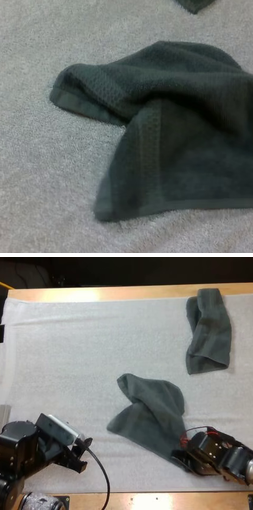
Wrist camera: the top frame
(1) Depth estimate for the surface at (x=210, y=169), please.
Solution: around 0.366m
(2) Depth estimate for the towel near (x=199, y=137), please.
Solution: around 0.370m
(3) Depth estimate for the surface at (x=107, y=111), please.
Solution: around 0.368m
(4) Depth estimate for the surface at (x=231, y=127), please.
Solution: around 0.369m
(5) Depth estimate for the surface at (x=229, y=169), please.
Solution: around 0.368m
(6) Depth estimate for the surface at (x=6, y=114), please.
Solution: around 0.357m
